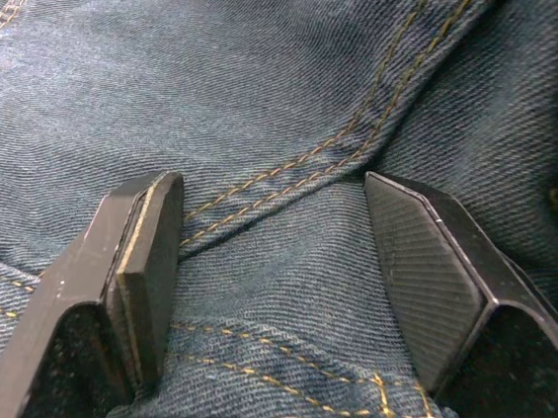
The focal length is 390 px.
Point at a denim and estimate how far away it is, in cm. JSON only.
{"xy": [267, 72], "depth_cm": 11.8}
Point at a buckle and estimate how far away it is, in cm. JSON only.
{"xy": [480, 327], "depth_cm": 5.8}
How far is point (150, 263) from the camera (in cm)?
6.4
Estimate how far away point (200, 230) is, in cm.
9.7
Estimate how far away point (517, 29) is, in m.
0.07
